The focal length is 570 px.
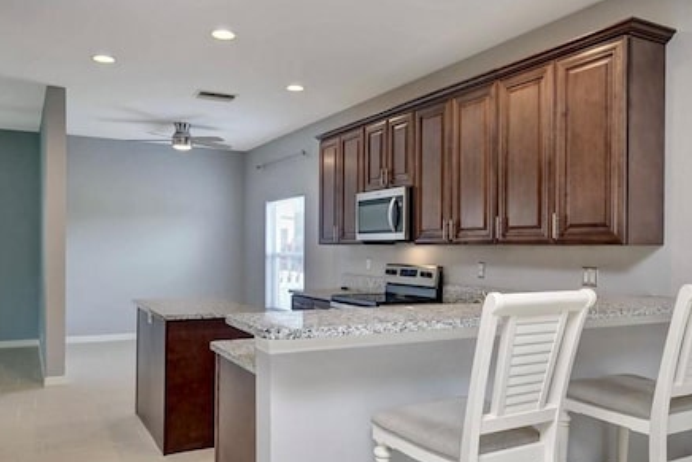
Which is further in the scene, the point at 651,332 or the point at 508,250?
the point at 508,250

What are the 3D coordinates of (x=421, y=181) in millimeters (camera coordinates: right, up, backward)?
(536, 350, -4081)

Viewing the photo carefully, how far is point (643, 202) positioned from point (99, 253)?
6.76 meters

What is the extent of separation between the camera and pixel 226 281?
8.41m

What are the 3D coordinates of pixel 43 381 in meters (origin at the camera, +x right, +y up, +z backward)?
(-2.79, -1.39, -5.23)

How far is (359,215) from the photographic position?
185 inches

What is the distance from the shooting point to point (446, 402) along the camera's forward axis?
1954mm

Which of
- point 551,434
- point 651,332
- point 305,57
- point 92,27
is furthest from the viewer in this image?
point 305,57

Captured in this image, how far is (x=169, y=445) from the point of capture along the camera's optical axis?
139 inches

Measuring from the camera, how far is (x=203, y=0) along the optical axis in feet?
10.2

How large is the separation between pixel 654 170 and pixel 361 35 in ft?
6.33

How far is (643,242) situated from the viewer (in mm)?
2733

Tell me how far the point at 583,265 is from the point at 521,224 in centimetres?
45

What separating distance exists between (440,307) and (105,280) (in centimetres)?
647

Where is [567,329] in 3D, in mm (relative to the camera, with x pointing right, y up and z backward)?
(635, -282, -1643)

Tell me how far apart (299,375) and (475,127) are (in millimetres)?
2250

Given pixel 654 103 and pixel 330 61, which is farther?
pixel 330 61

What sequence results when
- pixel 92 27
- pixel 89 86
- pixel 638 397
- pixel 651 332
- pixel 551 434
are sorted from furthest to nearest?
pixel 89 86 → pixel 92 27 → pixel 651 332 → pixel 638 397 → pixel 551 434

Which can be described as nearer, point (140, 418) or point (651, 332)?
point (651, 332)

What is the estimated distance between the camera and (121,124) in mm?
6610

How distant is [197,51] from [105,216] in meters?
4.39

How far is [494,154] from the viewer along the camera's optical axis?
341 cm

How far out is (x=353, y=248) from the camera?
5.79 metres
